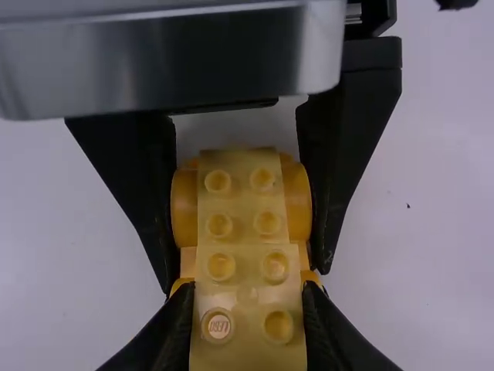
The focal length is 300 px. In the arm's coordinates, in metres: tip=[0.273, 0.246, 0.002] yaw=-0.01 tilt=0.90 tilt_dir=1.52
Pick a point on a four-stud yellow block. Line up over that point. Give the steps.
Four-stud yellow block: at (248, 303)
Spot straight below the gripper: (250, 300)
Error right in the image ≈ -0.001 m
Error up in the image ≈ -0.002 m
Image right, in the arm's axes = (cos(yaw), sin(yaw)) = (cos(-0.01), sin(-0.01)) = (1.000, -0.010)
Image up, in the arm's axes = (-sin(yaw), cos(yaw)) = (0.010, 1.000)
Move = error right × image right + error up × image up = -0.001 × (1.000, -0.010) + (-0.002) × (0.010, 1.000) = (-0.001, -0.002) m
Goal = tip + move = (0.273, 0.246) + (-0.001, -0.002) = (0.272, 0.244) m
Length of the move = √((-0.001)² + (-0.002)²) = 0.002 m
Already lined up (within 0.02 m)? 0.002 < 0.02, so yes
